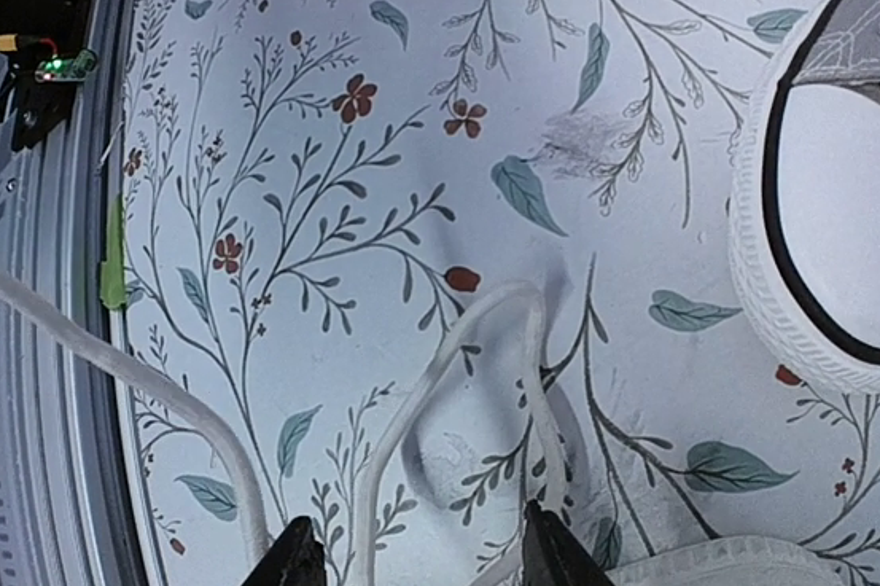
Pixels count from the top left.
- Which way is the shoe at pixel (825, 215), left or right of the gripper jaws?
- right
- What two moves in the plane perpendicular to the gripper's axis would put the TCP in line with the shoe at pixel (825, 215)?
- right 0.086 meters, up 0.056 meters
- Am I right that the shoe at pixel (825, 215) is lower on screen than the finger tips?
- no
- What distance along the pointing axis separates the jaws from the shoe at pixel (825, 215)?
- 0.025 meters
